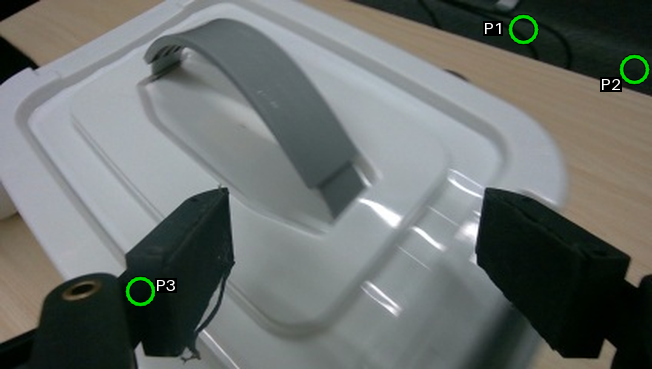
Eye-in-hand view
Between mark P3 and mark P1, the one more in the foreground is mark P3.
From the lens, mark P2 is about 122 cm away.
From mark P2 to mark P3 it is 171 cm.
